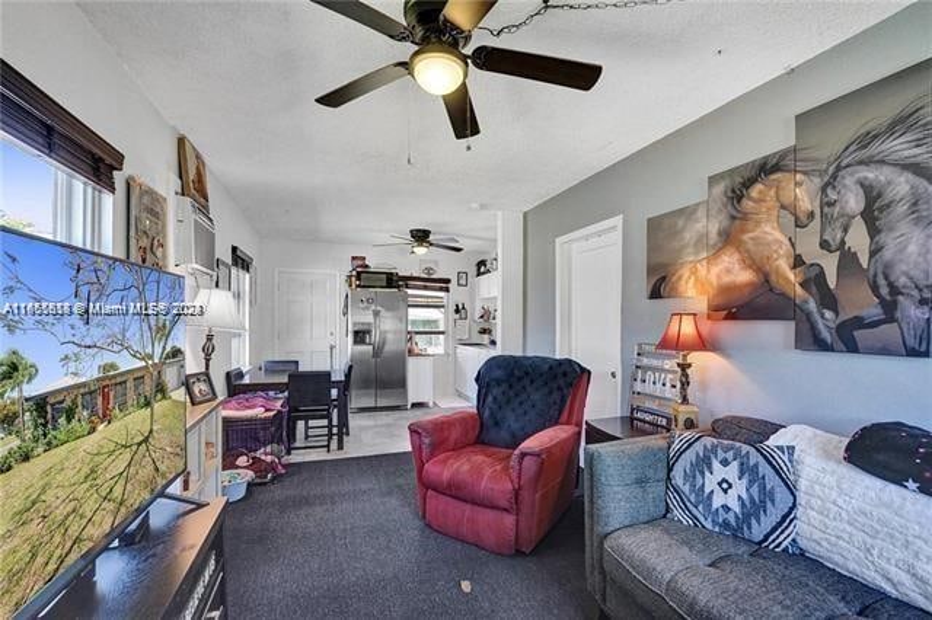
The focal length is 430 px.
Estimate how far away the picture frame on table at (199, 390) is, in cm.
260.9
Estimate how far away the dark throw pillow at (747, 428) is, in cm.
196.5
